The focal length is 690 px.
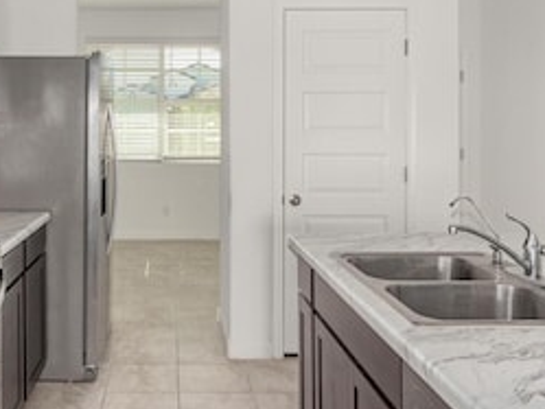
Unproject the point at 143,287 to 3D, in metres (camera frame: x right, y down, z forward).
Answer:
(-1.12, 0.70, 5.92)

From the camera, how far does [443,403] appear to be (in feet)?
4.88

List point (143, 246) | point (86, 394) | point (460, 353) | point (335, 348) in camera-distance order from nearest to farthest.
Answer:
point (460, 353), point (335, 348), point (86, 394), point (143, 246)

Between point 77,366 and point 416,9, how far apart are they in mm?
2772

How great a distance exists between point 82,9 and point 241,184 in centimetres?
433

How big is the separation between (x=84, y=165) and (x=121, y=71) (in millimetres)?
4286

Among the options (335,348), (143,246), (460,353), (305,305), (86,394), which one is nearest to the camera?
(460,353)

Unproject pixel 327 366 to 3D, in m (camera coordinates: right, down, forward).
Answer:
(0.16, 0.52, 2.42)

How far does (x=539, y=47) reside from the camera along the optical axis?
19.3 feet

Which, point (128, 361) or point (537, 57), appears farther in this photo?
point (537, 57)

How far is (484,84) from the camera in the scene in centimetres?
680

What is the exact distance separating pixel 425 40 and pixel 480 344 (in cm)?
293

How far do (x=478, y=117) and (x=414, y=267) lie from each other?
4.73 metres

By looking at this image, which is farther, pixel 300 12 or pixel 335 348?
pixel 300 12

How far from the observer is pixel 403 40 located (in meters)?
4.15

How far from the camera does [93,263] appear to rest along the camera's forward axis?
11.9ft

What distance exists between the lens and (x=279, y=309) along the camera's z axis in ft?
13.8

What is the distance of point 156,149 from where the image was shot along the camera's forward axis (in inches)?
306

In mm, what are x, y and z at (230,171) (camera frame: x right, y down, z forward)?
(-261, -200, 4103)

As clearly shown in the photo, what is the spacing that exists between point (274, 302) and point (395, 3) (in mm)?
1882

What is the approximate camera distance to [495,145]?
662cm

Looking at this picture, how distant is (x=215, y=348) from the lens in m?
4.40

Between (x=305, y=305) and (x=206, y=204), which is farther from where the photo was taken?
(x=206, y=204)
